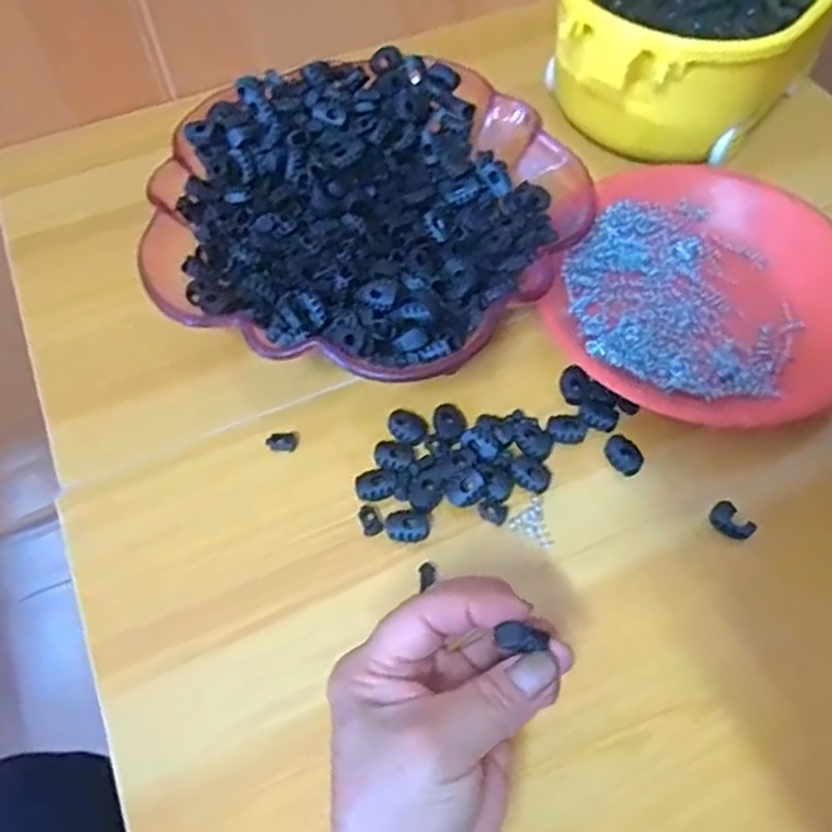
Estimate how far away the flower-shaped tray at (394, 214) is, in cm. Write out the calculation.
Endpoints: (146, 197), (597, 197)
True span ≈ 27.3 cm
Span in the image = 597 - 146 = 451 px
Focal length ≈ 750 px
Distance from the camera = focal length × true span / span in the image = 750 × 27.3 / 451 = 45.4 cm
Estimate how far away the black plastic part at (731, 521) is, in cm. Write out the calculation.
Endpoints: (713, 506), (749, 538)
True span ≈ 2.4 cm
Span in the image = √((749 - 713)² + (538 - 506)²) = 48 px
Distance from the camera = focal length × true span / span in the image = 750 × 2.4 / 48 = 37.5 cm
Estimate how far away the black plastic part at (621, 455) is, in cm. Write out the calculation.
Endpoints: (607, 440), (640, 470)
True span ≈ 2.4 cm
Span in the image = √((640 - 607)² + (470 - 440)²) = 45 px
Distance from the camera = focal length × true span / span in the image = 750 × 2.4 / 45 = 40.0 cm
